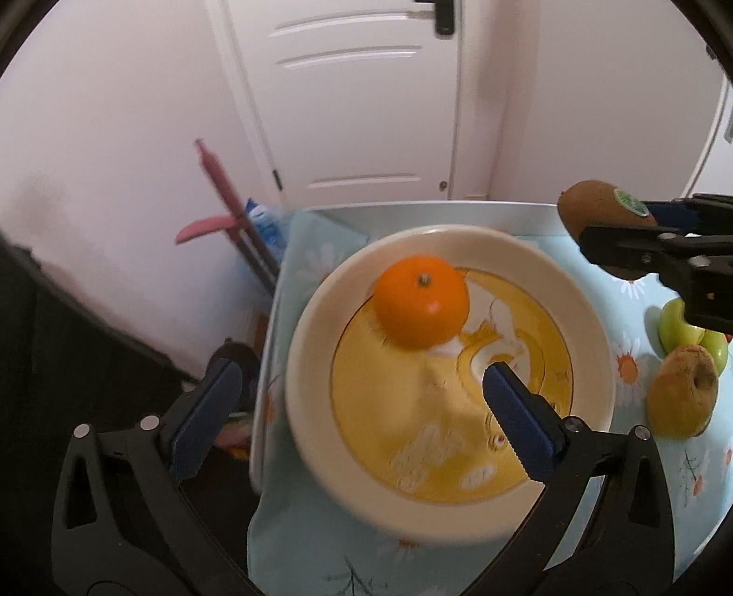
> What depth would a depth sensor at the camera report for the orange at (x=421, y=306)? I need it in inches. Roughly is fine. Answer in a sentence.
That's 6 in.
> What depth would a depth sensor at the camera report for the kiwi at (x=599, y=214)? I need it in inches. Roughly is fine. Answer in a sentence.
That's 4 in.
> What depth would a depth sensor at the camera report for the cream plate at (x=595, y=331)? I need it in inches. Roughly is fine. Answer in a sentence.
That's 6 in.
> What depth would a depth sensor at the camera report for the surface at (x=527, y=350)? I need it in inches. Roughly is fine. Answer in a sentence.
That's 7 in.
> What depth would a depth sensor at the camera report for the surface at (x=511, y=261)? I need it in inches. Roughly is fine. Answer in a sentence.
That's 7 in.
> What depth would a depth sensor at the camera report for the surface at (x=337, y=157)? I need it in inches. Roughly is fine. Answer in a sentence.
That's 42 in.
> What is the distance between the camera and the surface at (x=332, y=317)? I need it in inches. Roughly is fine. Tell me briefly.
About 7 in.
